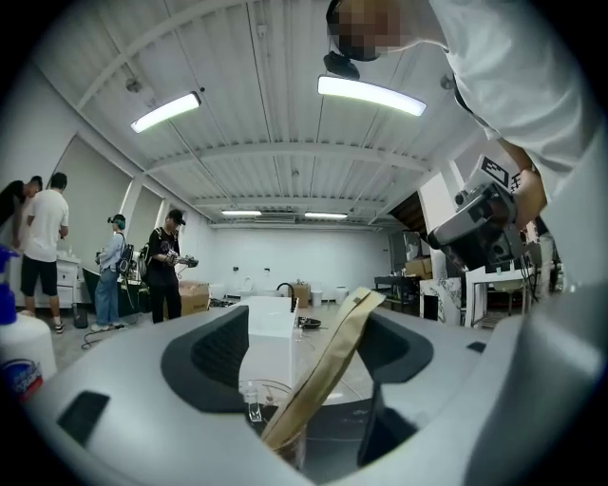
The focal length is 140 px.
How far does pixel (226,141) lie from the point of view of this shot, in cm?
185.0 centimeters
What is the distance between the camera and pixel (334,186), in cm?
313.3 centimeters
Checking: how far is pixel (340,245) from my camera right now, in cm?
478.9 centimeters
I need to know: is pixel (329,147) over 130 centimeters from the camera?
yep
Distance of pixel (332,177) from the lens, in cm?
279.4 centimeters
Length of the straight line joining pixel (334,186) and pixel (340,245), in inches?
88.2 inches
